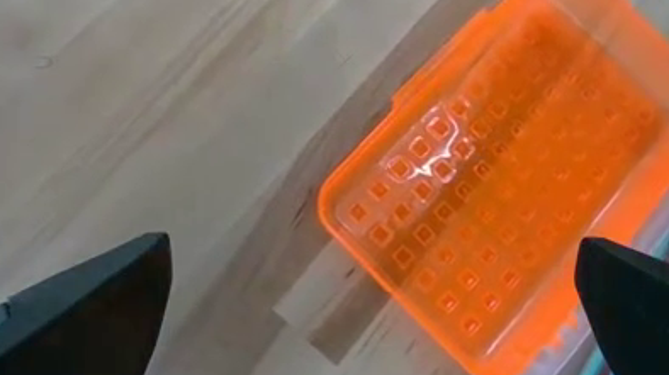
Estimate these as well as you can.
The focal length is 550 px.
The camera is separated from the spot at pixel <337, 26> by 0.315 m.
Along the camera's viewing axis, the spot at pixel <80, 257> is 0.277 m out.
The depth at the spot at pixel <33, 207> is 0.277 m.
The spot at pixel <141, 316> lies at roughly 0.093 m from the camera.
The spot at pixel <141, 316> and the spot at pixel <337, 26> sit about 0.253 m from each other.
The estimated depth of the spot at pixel <663, 353> from the camera is 0.085 m.
In this photo, of the spot at pixel <554, 80> and the spot at pixel <2, 100>, the one closer to the camera is the spot at pixel <2, 100>.
